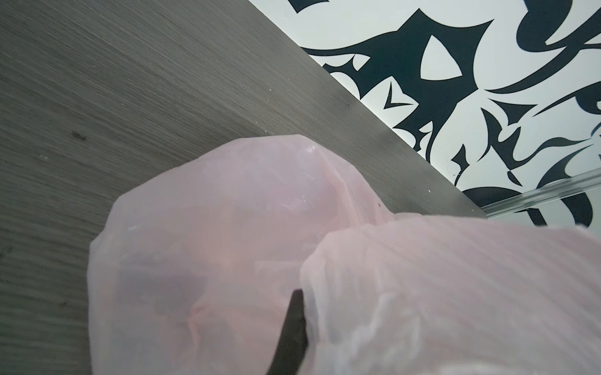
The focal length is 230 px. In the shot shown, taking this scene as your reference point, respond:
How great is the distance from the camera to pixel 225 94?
271 mm

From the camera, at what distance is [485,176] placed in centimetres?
70.4

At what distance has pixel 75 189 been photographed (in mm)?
158

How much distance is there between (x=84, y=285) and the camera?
146mm

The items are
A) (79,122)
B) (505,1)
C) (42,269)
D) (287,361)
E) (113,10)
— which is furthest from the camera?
(505,1)

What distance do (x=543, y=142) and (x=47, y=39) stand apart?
0.932 metres

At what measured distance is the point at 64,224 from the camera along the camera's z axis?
0.490 ft

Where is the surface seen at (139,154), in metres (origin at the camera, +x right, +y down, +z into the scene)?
(-0.133, -0.027, 0.191)

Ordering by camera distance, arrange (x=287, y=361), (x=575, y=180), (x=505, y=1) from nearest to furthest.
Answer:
(x=287, y=361) → (x=505, y=1) → (x=575, y=180)

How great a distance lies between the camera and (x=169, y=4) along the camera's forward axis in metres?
0.268

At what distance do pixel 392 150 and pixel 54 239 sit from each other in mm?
518

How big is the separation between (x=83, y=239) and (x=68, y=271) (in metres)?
0.018

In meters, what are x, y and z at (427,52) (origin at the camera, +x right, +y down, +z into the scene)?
(0.259, -0.257, 0.446)

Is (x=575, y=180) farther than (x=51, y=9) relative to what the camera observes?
Yes

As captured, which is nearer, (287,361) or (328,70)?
(287,361)

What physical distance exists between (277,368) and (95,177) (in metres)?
0.183

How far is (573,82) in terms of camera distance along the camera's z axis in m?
0.459

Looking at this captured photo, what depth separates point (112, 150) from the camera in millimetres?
180

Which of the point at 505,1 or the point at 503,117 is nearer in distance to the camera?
the point at 505,1

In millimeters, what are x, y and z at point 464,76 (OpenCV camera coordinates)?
(354, -224, 474)

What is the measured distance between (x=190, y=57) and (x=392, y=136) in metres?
0.443

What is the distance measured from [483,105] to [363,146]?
0.342 metres

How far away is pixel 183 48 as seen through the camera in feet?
0.846
